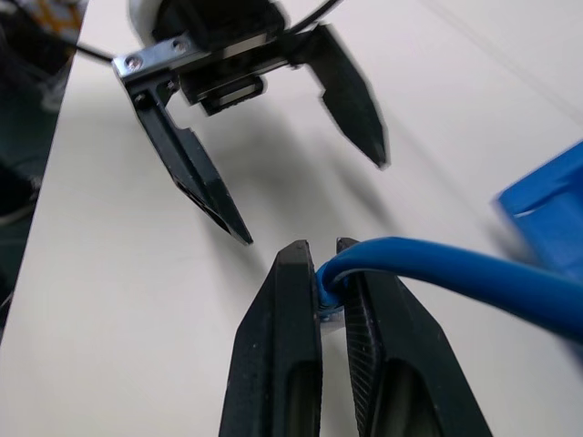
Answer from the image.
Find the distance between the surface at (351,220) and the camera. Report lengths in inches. About 8.8 in.
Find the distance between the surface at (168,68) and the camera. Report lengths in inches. About 5.7 in.
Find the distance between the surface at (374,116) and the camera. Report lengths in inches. About 6.8 in.
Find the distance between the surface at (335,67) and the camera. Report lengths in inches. About 6.9 in.
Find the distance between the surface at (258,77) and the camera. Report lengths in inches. About 7.2 in.
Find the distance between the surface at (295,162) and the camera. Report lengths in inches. About 9.9 in.
